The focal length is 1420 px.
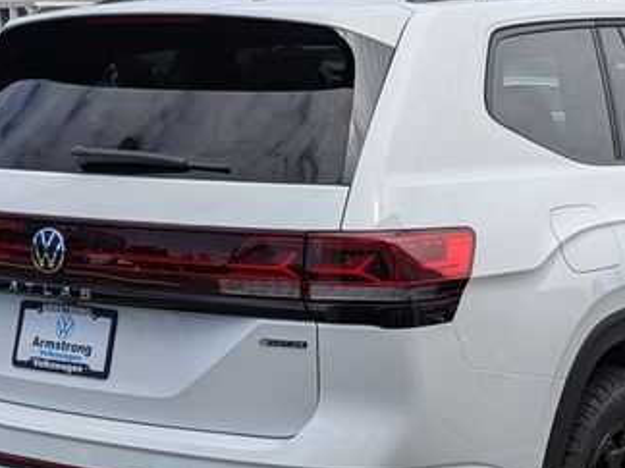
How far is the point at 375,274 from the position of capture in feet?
10.6

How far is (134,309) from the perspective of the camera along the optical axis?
11.4ft

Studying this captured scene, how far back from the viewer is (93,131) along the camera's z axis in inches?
148

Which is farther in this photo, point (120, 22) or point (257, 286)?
point (120, 22)

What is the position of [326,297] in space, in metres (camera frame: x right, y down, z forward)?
(0.03, 0.14, 3.22)

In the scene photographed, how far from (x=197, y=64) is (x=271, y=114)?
0.32 metres

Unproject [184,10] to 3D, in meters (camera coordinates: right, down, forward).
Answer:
(-0.34, -0.59, 3.79)

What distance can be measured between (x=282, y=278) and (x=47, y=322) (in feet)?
2.43

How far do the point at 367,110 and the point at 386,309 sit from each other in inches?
20.1

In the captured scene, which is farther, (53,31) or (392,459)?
(53,31)

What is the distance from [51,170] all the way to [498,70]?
1.21 m

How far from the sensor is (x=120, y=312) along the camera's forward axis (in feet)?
11.5

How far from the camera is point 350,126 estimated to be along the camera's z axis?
3392 mm

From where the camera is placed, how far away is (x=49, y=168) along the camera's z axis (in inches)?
147

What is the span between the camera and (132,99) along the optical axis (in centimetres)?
376

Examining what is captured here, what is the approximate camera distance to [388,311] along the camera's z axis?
3.21m

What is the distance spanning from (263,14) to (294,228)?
0.69 meters

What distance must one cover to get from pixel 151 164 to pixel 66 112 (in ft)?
1.54

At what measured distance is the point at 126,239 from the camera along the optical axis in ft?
11.3

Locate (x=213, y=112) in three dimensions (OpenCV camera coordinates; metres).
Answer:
(-0.25, -0.30, 3.58)
